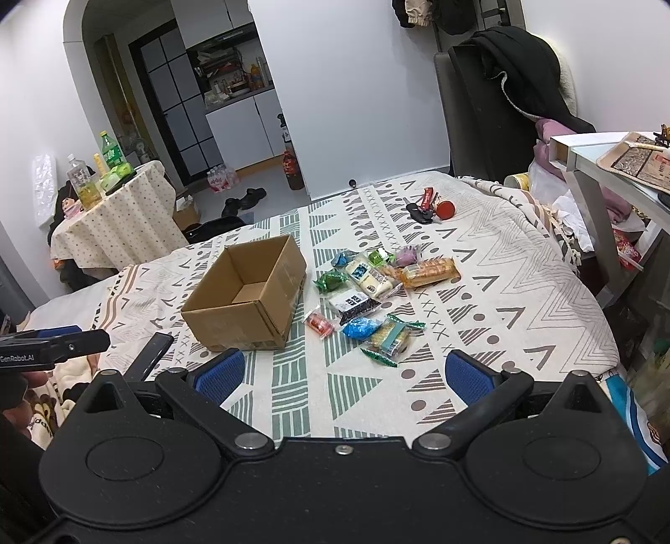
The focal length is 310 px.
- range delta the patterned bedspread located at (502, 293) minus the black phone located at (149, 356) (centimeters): -10.1
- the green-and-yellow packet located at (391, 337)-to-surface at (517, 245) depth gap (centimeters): 7.0
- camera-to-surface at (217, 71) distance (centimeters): 251.9
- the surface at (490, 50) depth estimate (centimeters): 60.5
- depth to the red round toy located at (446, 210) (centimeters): 63.4
